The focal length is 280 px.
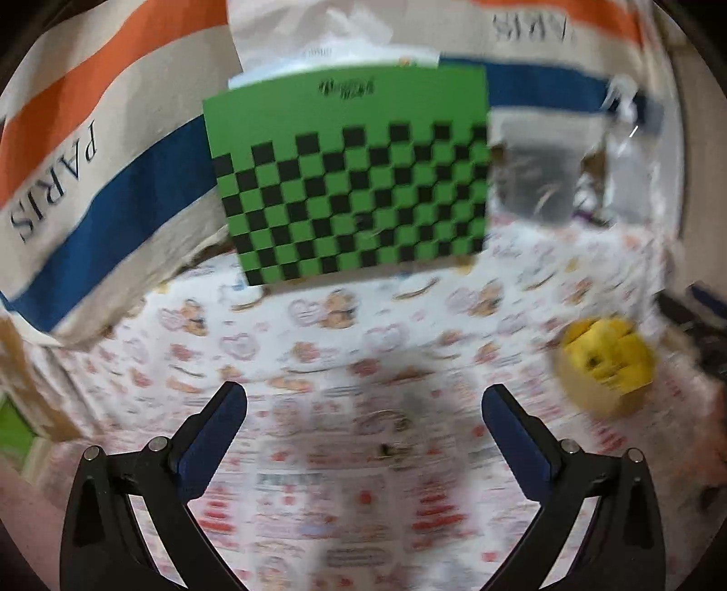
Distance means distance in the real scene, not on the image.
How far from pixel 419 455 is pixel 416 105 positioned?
25.1cm

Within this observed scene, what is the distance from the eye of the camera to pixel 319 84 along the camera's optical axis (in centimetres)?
11.8

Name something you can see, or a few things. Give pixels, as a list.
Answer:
- blurred bracelet [384, 421]

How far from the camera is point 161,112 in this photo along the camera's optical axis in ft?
0.43

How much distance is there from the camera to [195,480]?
0.195 feet

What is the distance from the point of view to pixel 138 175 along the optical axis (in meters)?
0.15

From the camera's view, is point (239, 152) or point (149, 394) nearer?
point (239, 152)

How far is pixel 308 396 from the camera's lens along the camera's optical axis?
26.9cm

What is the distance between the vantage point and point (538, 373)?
0.823 ft

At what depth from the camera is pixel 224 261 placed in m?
0.23

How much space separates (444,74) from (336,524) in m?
0.30

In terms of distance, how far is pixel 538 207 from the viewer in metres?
0.22

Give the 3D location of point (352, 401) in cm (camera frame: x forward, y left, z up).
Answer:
(26.1, 0.9, -9.5)

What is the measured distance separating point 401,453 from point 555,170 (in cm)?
29.0

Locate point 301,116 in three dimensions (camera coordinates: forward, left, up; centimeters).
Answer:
(12.8, 3.4, 10.4)

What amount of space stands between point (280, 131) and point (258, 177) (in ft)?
0.10

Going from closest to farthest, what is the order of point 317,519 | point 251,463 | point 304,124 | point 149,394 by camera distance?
point 304,124 < point 317,519 < point 251,463 < point 149,394

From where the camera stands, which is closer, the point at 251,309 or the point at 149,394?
the point at 251,309
